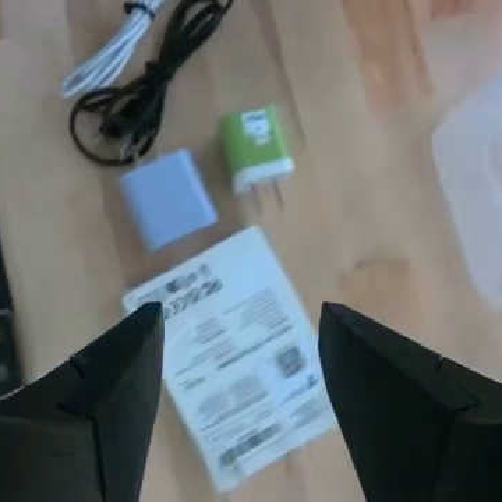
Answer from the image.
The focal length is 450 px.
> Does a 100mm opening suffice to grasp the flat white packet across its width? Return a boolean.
true
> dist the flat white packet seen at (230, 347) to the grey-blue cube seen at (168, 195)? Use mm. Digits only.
85
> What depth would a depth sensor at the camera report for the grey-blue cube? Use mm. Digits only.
231
